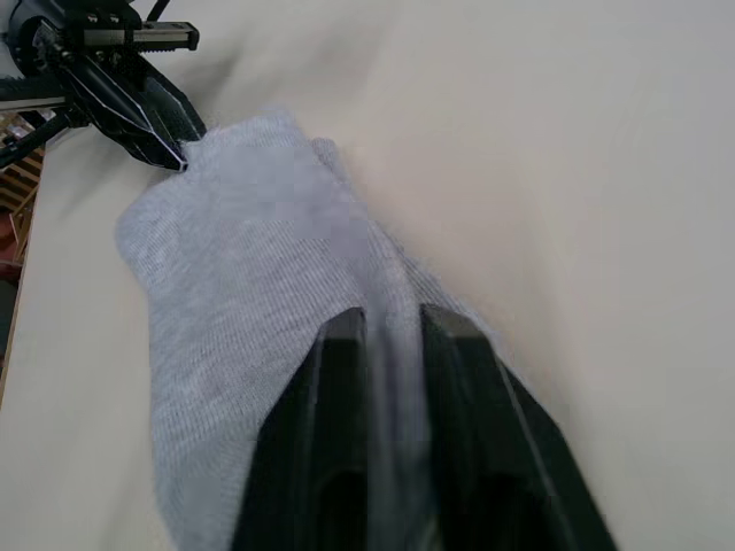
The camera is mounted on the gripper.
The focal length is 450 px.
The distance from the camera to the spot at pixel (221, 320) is 12.2 centimetres.
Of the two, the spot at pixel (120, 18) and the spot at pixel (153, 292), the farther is the spot at pixel (120, 18).
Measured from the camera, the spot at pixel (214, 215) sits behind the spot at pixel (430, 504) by 9.4 centimetres.
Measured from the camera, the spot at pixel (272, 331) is 11.4 centimetres away.
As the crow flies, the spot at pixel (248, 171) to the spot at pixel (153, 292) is 5.7 centimetres.
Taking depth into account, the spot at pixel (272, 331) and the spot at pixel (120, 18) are 18.1 centimetres apart.
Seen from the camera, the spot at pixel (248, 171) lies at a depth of 17.6 centimetres.
